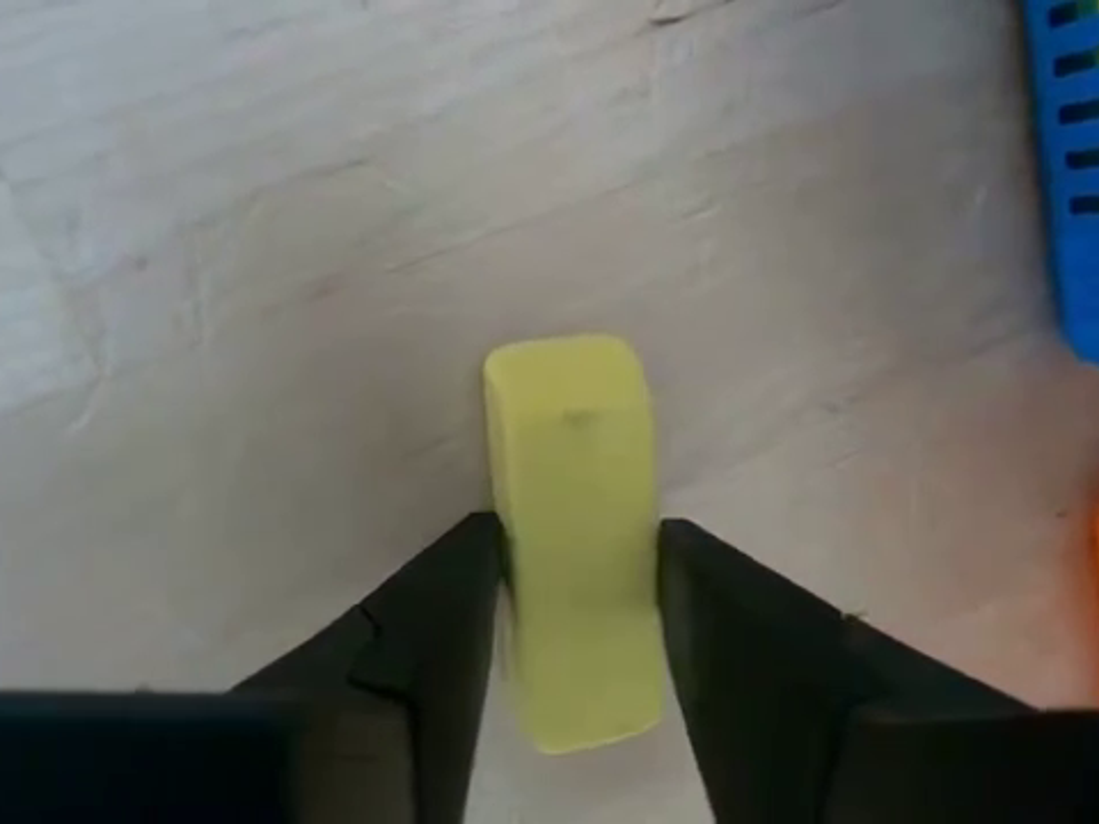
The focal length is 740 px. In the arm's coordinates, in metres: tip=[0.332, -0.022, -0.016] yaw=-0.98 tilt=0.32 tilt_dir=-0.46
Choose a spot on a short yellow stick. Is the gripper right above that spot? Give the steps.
Short yellow stick: at (568, 495)
Going straight down, the gripper lands at: (572, 548)
Offset right in the image: about -0.004 m
Offset up in the image: about 0.012 m
Image right, in the arm's axes = (cos(yaw), sin(yaw)) = (cos(-0.98), sin(-0.98)) = (0.557, -0.830)
Image up, in the arm's axes = (-sin(yaw), cos(yaw)) = (0.830, 0.557)
Move = offset right * image right + offset up * image up = -0.004 * (0.557, -0.830) + 0.012 * (0.830, 0.557) = (0.008, 0.010) m
New position = tip + move = (0.332, -0.022) + (0.008, 0.010) = (0.340, -0.012) m
Length of the move = sqrt(0.008^2 + 0.010^2) = 0.013 m
Lined up (within 0.02 m)? 0.013 < 0.02, so yes
